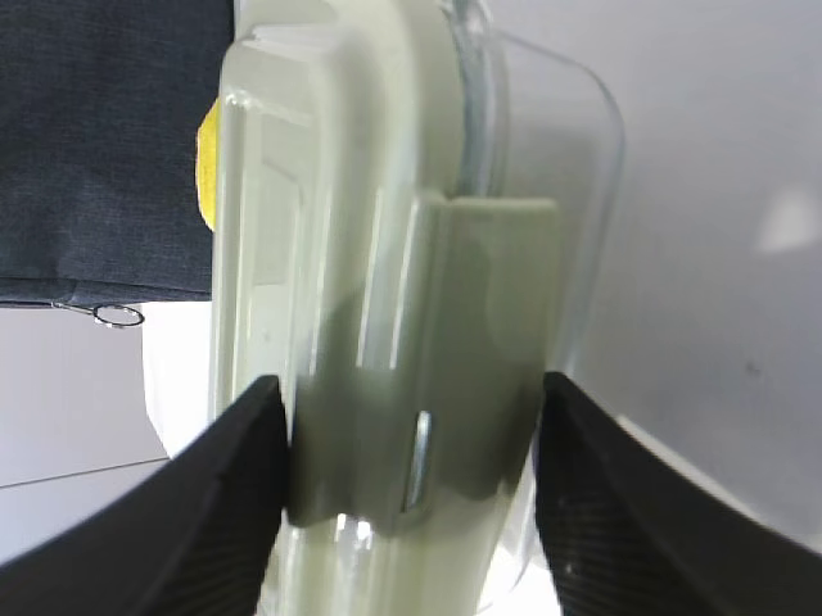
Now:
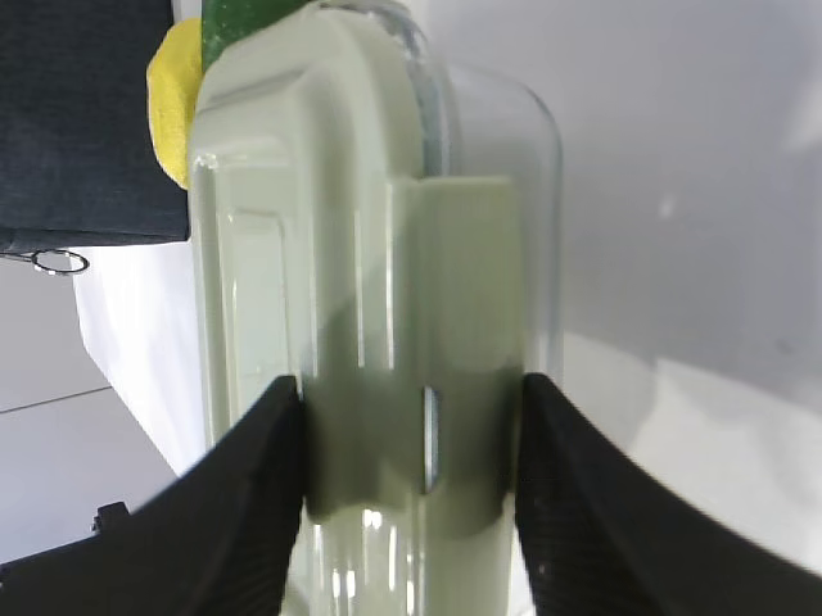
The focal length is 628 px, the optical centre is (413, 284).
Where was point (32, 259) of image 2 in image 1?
[93, 312]
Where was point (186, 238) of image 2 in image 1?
hidden
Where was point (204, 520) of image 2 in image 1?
on the gripper
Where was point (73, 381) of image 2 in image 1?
[135, 449]
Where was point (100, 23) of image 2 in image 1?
[167, 98]
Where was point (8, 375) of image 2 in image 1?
[75, 439]
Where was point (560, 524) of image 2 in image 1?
on the gripper
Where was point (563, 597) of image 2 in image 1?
on the gripper
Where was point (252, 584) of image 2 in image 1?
on the gripper
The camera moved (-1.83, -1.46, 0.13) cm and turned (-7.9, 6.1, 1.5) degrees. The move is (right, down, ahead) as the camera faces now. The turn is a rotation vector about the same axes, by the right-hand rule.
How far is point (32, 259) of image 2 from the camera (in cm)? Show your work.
Same point in image 1: (93, 312)
Lens distortion: small
Corrected for the turn = (93, 312) rotated by (7.9, -6.1, -1.5) degrees = (2, 234)
Parallax in x = 2 − 32 = -30 px
Pixels from centre = 2 − 413 = -411 px
Depth = (focal length × move right − pixels from centre × move ahead) / parallax = (628 × (-1.83) − (-411) × 0.13) / (-30) = (-1149.24 − (-53.43)) / (-30) = -1095.81 / (-30) = 36.5 cm
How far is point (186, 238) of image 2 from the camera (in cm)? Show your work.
Same point in image 1: hidden, so can't triangulate
Estimated depth ≈ 36.0 cm
